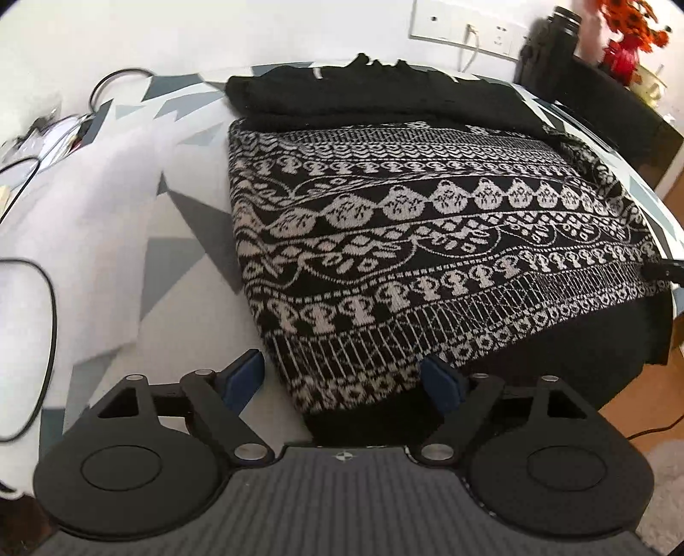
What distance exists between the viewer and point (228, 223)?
0.734 feet

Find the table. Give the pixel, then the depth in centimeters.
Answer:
(141, 239), 21.2 centimeters

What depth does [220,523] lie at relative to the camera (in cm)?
3.9

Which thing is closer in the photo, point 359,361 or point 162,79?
point 359,361

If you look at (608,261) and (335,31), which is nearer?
(608,261)

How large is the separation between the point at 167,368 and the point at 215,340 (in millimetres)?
34

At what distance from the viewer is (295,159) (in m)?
0.258

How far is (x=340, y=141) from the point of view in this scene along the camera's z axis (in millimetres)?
289

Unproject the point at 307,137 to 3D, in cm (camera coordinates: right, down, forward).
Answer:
(-3.4, -14.2, 28.9)

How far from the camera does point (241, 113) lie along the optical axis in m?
0.330

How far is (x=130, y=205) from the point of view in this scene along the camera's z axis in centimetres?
23.4

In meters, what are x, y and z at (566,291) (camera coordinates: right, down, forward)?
(0.174, 0.006, 0.205)

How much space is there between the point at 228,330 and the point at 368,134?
0.236 m

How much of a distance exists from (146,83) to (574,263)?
66.6cm

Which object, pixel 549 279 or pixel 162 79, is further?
pixel 162 79

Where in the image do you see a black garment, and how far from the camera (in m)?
[376, 98], 0.328 m

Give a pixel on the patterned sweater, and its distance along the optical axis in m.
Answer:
(428,239), 0.223 m

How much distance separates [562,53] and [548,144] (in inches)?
14.24

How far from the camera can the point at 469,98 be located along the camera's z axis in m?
0.378

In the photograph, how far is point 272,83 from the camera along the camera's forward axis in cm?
32.7
